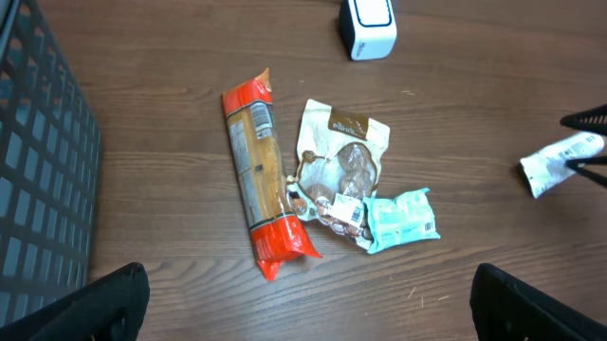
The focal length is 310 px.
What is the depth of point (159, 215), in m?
0.420
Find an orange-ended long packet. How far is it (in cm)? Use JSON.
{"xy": [279, 235], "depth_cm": 38.9}
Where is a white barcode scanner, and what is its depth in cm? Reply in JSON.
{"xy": [367, 24], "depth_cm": 56.1}
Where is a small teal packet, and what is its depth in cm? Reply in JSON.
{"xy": [401, 222], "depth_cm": 45.5}
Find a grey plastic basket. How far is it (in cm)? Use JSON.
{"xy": [49, 127], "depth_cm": 26.8}
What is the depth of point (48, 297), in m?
0.255
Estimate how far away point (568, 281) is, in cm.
50.1
